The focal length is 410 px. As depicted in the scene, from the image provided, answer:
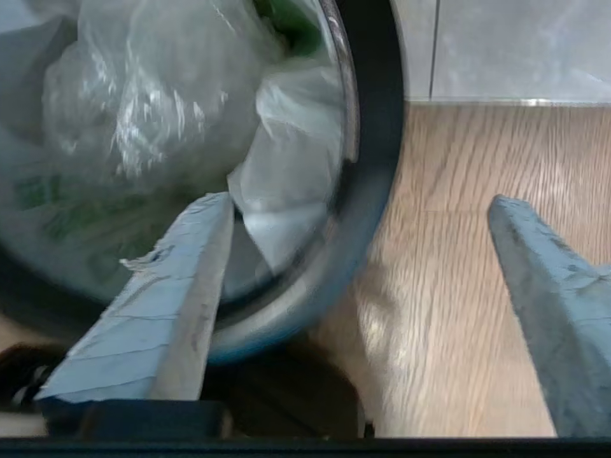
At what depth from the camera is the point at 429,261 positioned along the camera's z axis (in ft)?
1.745

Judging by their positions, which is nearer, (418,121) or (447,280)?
(418,121)

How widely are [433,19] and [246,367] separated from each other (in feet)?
1.333

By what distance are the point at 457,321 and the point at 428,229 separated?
0.163m

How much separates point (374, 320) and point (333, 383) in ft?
0.348

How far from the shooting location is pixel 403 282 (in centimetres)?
55.5

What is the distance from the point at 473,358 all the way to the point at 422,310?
0.119m

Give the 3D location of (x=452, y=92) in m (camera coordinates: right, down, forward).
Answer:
(0.162, -0.151, 0.443)

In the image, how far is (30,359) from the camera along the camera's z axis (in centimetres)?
42.7

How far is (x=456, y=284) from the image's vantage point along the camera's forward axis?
54.8 cm

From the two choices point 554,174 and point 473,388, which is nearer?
point 554,174

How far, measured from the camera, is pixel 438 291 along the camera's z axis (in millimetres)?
558

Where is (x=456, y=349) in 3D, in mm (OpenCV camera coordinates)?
(226, 180, 598)

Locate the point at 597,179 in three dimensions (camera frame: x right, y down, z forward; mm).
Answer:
(346, -58, 462)

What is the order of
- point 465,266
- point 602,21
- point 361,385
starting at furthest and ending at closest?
point 361,385 → point 465,266 → point 602,21

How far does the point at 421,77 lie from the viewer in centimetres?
44.0

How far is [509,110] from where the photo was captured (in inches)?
17.46

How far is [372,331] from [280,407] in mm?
242

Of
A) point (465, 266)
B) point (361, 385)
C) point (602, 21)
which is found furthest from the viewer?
point (361, 385)

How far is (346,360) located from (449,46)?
45.7 cm

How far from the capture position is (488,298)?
0.553 m

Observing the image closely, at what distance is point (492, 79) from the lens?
17.06 inches

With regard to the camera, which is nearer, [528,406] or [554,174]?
[554,174]
